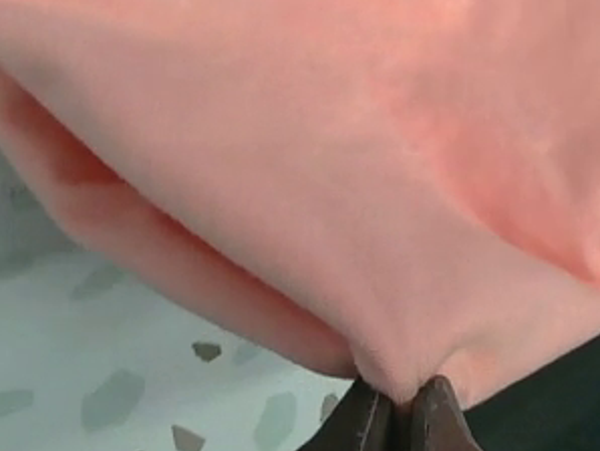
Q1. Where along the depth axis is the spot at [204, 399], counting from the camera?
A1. 24.5 centimeters

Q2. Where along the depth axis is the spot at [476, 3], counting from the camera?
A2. 24.8 centimeters

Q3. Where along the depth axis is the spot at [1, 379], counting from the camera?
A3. 21.0 centimeters

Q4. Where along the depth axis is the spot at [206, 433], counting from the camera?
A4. 24.7 centimeters

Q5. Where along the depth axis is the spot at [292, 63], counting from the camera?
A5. 21.2 centimeters

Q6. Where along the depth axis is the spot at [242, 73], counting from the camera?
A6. 20.2 centimeters

